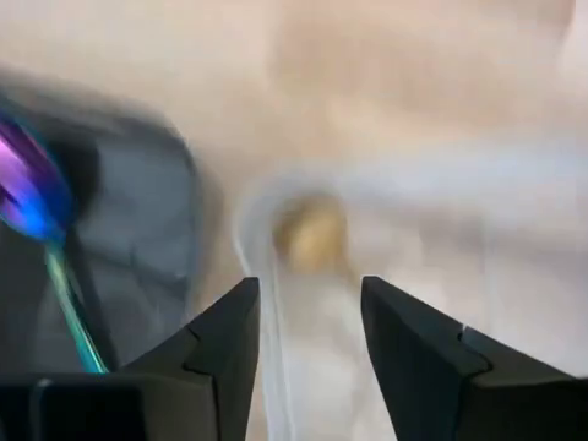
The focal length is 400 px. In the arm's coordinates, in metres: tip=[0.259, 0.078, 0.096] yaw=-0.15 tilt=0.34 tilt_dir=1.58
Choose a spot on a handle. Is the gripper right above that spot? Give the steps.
Handle: pixel (92, 361)
Where the gripper would land: (309, 253)
Offset right in the image ≈ -0.116 m
Offset up in the image ≈ -0.059 m
Image right, in the arm's axes = (cos(yaw), sin(yaw)) = (cos(-0.15), sin(-0.15)) = (0.989, -0.149)
Image up, in the arm's axes = (-sin(yaw), cos(yaw)) = (0.149, 0.989)
Move = offset right * image right + offset up * image up = -0.116 * (0.989, -0.149) + (-0.059) * (0.149, 0.989) = (-0.124, -0.041) m
Goal = tip + move = (0.259, 0.078) + (-0.124, -0.041) = (0.135, 0.037) m
Distance to move = sqrt((-0.124)^2 + (-0.041)^2) = 0.131 m
Lined up (within 0.02 m)? 0.131 >= 0.02, so no
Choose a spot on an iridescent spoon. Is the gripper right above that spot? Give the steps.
Iridescent spoon: pixel (7, 163)
Where the gripper would land: (309, 253)
Offset right in the image ≈ -0.138 m
Offset up in the image ≈ 0.044 m
Image right, in the arm's axes = (cos(yaw), sin(yaw)) = (cos(-0.15), sin(-0.15)) = (0.989, -0.149)
Image up, in the arm's axes = (-sin(yaw), cos(yaw)) = (0.149, 0.989)
Move = offset right * image right + offset up * image up = -0.138 * (0.989, -0.149) + 0.044 * (0.149, 0.989) = (-0.130, 0.064) m
Goal = tip + move = (0.259, 0.078) + (-0.130, 0.064) = (0.129, 0.142) m
Distance to move = sqrt((-0.130)^2 + 0.064^2) = 0.145 m
Lined up (within 0.02 m)? 0.145 >= 0.02, so no
